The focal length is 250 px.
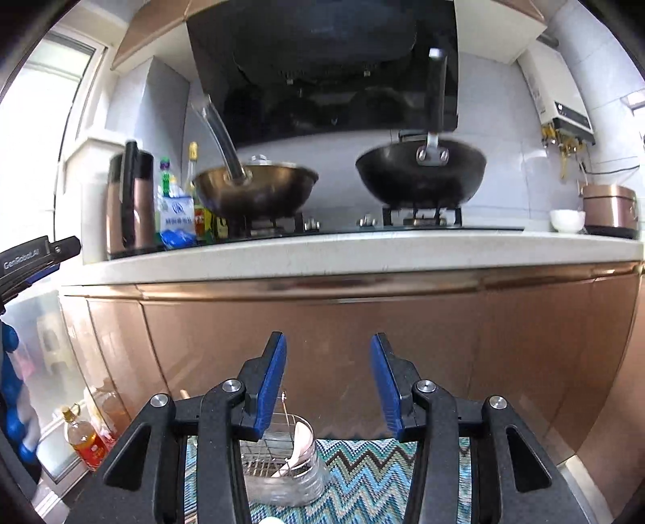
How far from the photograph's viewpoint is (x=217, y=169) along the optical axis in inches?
18.04

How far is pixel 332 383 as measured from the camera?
1.146ft

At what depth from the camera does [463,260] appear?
28.6 centimetres

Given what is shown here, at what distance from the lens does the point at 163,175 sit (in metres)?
0.56

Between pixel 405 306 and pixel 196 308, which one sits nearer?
pixel 405 306

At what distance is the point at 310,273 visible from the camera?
0.31 metres

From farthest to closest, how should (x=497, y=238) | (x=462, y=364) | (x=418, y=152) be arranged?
(x=418, y=152) > (x=462, y=364) > (x=497, y=238)

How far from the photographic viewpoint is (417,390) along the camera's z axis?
75 millimetres

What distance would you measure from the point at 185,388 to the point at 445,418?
0.49 m

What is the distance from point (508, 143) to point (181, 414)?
120.5 cm

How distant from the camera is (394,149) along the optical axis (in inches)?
16.90

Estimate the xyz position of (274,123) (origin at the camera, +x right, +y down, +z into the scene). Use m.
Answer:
(-0.194, -0.547, 0.766)

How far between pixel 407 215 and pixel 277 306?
0.44 m

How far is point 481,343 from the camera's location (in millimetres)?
313

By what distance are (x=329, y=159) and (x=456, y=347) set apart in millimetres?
765

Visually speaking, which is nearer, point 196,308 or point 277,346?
point 277,346

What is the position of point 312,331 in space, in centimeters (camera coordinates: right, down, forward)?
(-2.2, 7.7, 33.5)
